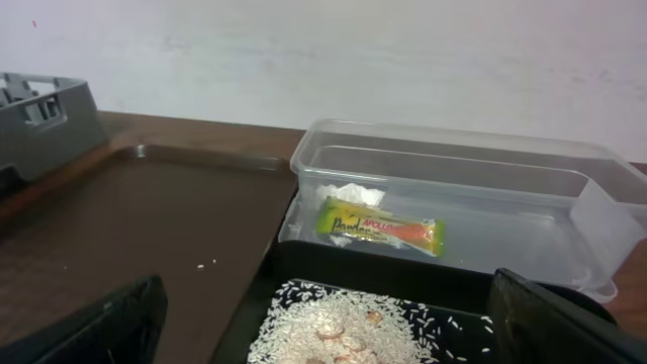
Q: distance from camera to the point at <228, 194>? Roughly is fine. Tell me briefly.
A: The point at <228, 194> sits about 0.43 metres away.
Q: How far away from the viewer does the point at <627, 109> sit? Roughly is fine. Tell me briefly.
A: Its depth is about 0.51 metres.
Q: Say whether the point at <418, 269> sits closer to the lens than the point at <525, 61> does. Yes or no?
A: Yes
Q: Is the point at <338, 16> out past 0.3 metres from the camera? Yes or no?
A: Yes
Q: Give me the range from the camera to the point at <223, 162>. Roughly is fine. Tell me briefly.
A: Around 0.50 metres.
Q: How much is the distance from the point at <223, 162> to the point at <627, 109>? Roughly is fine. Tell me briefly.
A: Around 0.63 metres, point to point.
